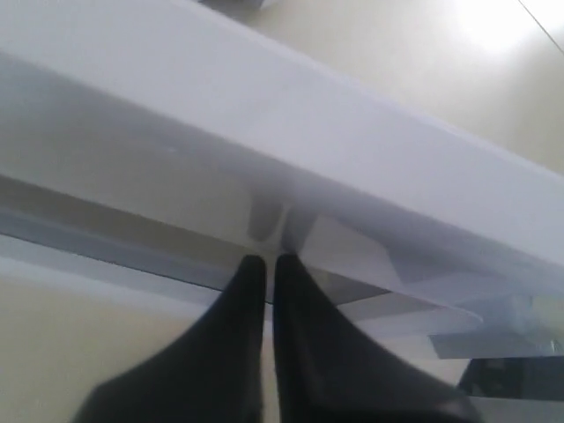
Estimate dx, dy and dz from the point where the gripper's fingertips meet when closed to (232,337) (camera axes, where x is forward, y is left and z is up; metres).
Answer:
(-0.042, 0.010, 0.006)

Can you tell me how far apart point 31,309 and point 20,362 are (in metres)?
0.030

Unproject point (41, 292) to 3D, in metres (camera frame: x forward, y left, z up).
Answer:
(0.267, 0.145, -0.061)

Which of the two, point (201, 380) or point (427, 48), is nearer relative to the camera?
point (201, 380)

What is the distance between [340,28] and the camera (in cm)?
45.9

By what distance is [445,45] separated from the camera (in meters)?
0.522

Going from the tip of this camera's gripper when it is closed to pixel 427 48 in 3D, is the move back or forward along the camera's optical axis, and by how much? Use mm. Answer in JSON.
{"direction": "forward", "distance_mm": 387}

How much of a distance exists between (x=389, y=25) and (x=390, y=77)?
7.2cm

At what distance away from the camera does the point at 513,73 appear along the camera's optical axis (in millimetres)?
552

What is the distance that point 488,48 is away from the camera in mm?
553

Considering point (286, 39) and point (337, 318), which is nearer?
point (337, 318)

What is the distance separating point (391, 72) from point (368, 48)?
0.035 m

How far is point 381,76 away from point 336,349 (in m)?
0.425

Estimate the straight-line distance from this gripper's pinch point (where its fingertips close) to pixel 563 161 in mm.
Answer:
523

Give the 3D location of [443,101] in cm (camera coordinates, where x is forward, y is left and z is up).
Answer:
(48.2, -18.0, 10.0)

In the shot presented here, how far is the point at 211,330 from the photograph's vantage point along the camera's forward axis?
3.12 inches

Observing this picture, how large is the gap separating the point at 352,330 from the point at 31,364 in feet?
0.821

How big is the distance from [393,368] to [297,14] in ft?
1.412

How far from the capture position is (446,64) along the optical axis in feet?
1.667

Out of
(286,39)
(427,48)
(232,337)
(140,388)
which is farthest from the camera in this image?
(427,48)

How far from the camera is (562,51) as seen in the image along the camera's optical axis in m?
0.619

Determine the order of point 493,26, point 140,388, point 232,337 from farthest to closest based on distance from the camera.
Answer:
1. point 493,26
2. point 232,337
3. point 140,388

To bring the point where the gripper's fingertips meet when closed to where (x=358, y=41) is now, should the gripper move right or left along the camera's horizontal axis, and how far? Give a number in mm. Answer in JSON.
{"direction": "right", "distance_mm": 81}

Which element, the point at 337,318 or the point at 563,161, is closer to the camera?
the point at 337,318

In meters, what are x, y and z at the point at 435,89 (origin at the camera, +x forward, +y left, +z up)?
(0.484, -0.172, 0.114)

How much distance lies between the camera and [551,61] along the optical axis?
0.595 m

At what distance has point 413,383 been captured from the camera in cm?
6.0
